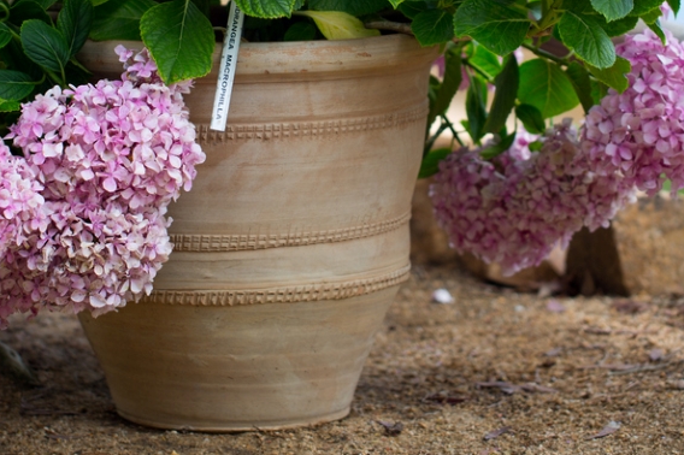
Estimate the camera's range to the clay pot rim seen at column 293, row 57. [feet] Reply in plain English.
It's about 5.5 feet away.
The terracotta pot seen at column 277, row 241: less than 3 feet from camera? (yes/no)
No
Kindly provide the distance between the clay pot rim seen at column 293, row 57 and the terracotta pot seen at column 277, row 241. [feet] Reply in plain English.
About 0.6 feet, straight-line.
camera to point column 42, row 122 distance pls
[feet] Reply in plain English.
5.2 feet, roughly.
